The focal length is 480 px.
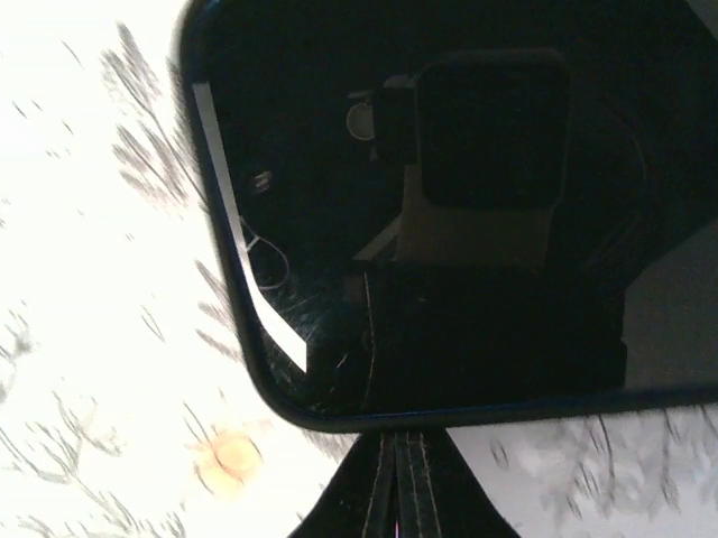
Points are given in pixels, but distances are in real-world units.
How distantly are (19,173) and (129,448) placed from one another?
0.200 ft

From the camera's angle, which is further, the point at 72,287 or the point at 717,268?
the point at 72,287

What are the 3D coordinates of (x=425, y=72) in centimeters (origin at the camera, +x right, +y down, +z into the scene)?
(1.1, -3.2, 7.8)

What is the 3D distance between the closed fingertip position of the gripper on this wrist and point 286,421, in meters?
0.03

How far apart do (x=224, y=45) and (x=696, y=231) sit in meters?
0.09

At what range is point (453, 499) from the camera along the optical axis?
2.38 inches

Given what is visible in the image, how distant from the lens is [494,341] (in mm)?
86

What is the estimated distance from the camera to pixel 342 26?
0.08m

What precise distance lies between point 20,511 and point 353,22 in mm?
133

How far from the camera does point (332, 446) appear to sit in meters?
0.10

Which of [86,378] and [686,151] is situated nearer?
[686,151]

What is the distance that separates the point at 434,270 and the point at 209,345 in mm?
48

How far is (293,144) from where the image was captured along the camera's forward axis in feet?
0.28

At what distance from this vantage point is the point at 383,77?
8.0 cm

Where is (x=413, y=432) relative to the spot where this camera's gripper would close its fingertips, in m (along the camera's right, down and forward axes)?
(0.000, -0.007, -0.012)

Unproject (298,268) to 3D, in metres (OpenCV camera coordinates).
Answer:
(-0.011, 0.000, 0.091)

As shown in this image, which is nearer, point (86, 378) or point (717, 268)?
point (717, 268)

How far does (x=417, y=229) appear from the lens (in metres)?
0.09

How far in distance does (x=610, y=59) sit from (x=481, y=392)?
61mm

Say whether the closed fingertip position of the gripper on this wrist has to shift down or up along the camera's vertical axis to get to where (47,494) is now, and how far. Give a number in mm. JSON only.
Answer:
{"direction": "down", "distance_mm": 18}

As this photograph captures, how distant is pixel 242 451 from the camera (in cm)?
10.4

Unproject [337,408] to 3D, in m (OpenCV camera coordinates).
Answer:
(-0.004, 0.028, 0.097)

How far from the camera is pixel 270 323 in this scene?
95 mm

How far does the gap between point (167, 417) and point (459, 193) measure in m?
0.08

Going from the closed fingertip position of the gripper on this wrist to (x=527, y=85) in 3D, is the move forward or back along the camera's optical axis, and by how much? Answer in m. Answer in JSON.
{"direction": "back", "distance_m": 0.019}
